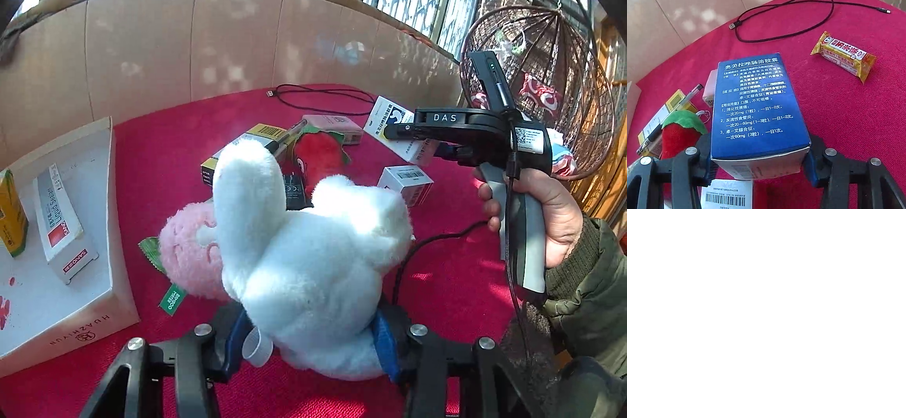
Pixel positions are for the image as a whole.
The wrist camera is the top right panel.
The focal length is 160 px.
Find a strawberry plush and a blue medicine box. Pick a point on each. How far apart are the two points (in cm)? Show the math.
Strawberry plush: at (679, 134), depth ≈ 14.9 cm
Blue medicine box: at (757, 110), depth ≈ 8.9 cm
Offset across the image ≈ 9.3 cm
Depth offset = 14.9 − 8.9 = 6.0 cm
Total distance = √(offset across the image² + depth offset²) = √(9.3² + 6.0²) = 11.1 cm
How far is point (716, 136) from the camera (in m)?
0.079
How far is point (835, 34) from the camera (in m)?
0.219
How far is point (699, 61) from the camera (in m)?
0.319
